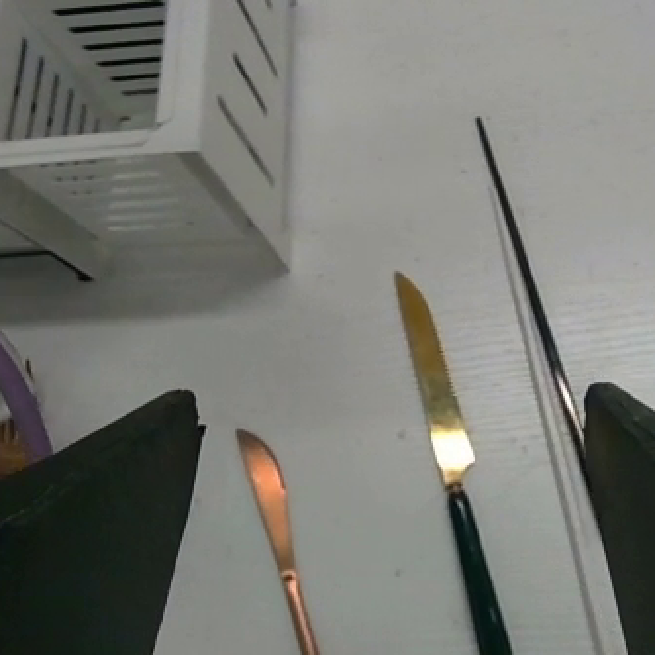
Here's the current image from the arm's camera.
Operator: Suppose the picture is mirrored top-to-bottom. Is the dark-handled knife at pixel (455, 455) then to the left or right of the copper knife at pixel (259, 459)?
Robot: right
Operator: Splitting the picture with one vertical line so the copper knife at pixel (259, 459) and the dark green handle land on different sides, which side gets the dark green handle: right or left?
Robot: right
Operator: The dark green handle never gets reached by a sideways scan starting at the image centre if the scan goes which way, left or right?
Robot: left
